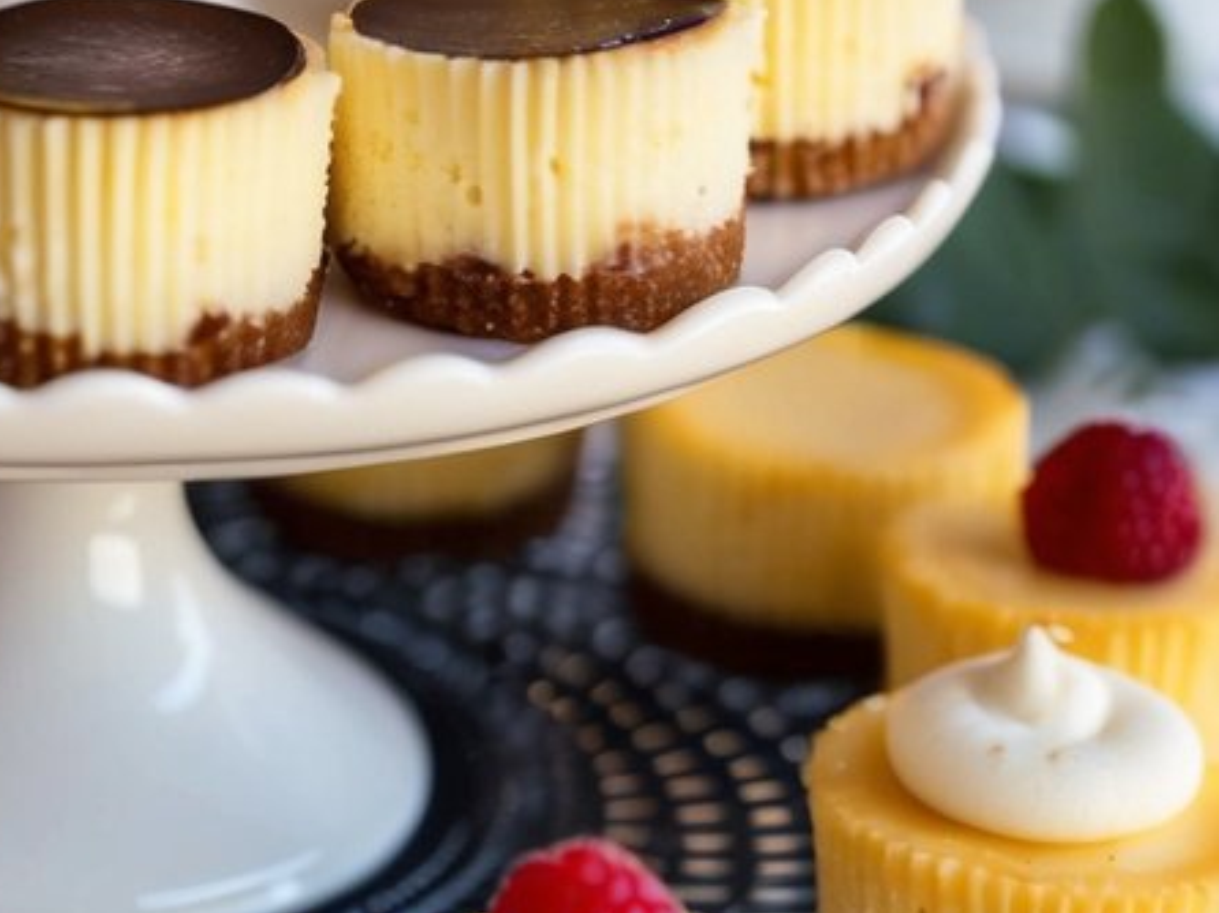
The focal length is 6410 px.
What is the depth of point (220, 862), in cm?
72.3
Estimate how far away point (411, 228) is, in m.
0.68
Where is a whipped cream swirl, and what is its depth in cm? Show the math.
Pixel: (1045, 747)
Opposite edges: (884, 723), (1201, 766)
Size in pixels = √((1201 - 884)² + (766 - 723)²) = 320 px
Actual size ≈ 3.4 cm
Depth = focal length × actual size / size in pixels = 6410 × 3.4 / 320 = 68.1 cm
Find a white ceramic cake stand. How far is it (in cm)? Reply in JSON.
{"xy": [66, 490], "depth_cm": 74.2}
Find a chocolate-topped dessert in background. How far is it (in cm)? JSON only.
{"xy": [105, 187], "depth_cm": 64.7}
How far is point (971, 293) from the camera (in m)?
0.87
